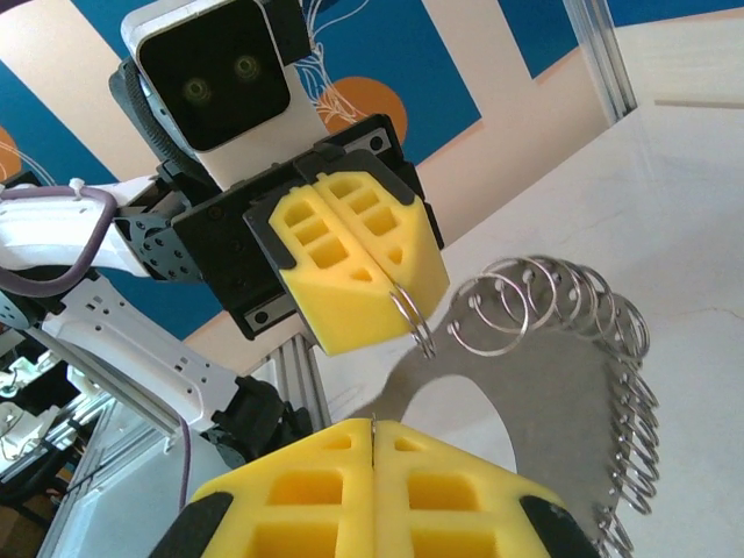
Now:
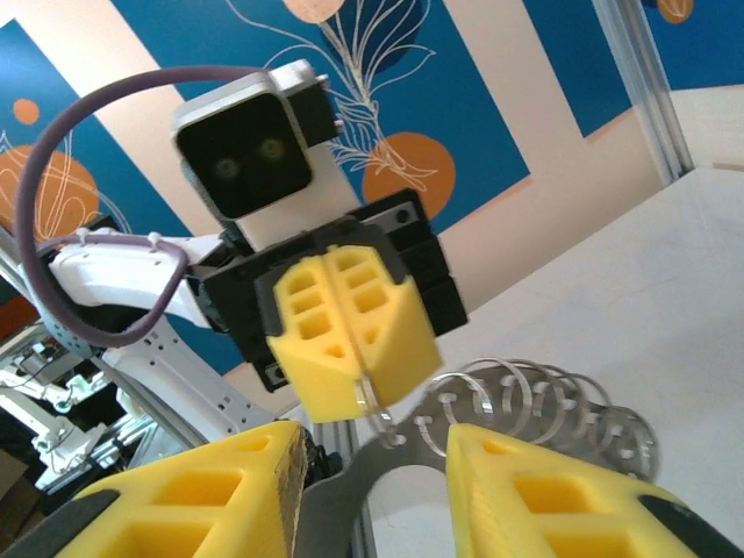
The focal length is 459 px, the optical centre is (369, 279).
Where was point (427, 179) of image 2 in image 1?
hidden
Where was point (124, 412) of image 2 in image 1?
[78, 391]
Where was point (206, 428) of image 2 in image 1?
[166, 393]
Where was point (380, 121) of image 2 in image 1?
[326, 65]
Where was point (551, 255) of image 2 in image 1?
[504, 200]
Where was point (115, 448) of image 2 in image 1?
[71, 428]
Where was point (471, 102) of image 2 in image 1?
[419, 44]
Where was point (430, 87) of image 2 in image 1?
[376, 28]
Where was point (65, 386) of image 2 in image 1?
[8, 370]
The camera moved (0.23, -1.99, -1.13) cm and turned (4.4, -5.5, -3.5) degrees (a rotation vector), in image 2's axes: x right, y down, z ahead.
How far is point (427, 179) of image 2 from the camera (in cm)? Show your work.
Same point in image 1: hidden, so can't triangulate
Depth ≈ 77.3 cm
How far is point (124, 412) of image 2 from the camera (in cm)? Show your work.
Same point in image 1: (78, 391)
Lens distortion: small
With the camera's turn undone = (78, 391) rotated by (-4.4, 5.5, 3.5) degrees = (124, 406)
Shift in y = 406 - 412 = -6 px, too small to triangulate
Depth ≈ 128.3 cm
